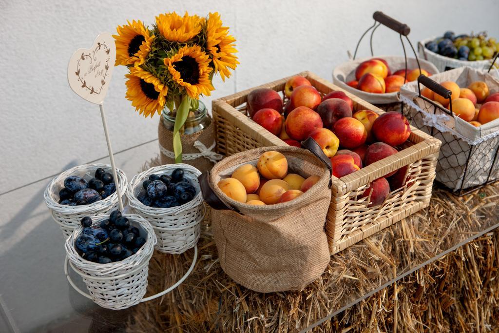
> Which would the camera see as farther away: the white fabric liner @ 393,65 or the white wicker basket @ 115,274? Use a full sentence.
Of the white fabric liner @ 393,65 and the white wicker basket @ 115,274, the more remote from the camera is the white fabric liner.
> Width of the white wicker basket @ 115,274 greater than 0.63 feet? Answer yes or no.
no
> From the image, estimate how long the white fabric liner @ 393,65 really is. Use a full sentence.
The estimate for the length of the white fabric liner @ 393,65 is 0.8 feet.
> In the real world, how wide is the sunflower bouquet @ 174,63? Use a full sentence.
Side to side, the width of the sunflower bouquet @ 174,63 is about 0.7 feet.
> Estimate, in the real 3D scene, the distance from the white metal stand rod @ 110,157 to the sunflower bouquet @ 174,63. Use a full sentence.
The distance separating the white metal stand rod @ 110,157 and the sunflower bouquet @ 174,63 is roughly 0.7 feet.
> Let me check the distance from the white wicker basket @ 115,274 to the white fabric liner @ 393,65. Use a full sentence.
In the real scene, the white wicker basket @ 115,274 and the white fabric liner @ 393,65 are separated by 3.1 feet, point to point.
